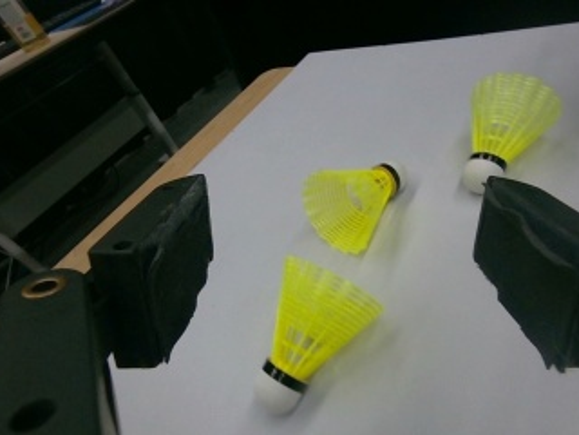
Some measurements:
camera depth of the spot at (460, 171)	11.9 inches
camera proximity the spot at (20, 145) vs the spot at (549, 241)	the spot at (549, 241)
deeper of the spot at (502, 60) and the spot at (152, 214)	the spot at (502, 60)
distance from camera to the spot at (415, 138)	14.0 inches
depth to the spot at (47, 162)	61.7 inches
3D dist the spot at (460, 171) to the spot at (415, 138)	2.6 inches
line length the spot at (20, 145) to the spot at (152, 214)	68.6 inches
the spot at (549, 241) / the spot at (502, 60) distance	15.8 inches
